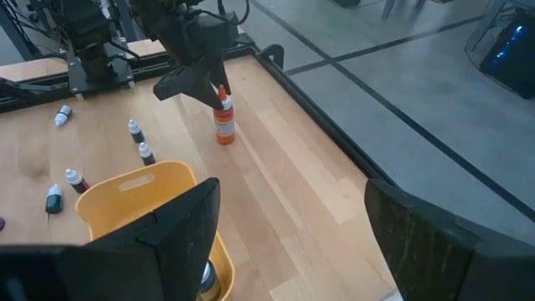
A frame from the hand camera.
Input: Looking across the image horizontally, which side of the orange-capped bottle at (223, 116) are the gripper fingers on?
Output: right
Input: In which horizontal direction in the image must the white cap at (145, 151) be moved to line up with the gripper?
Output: right
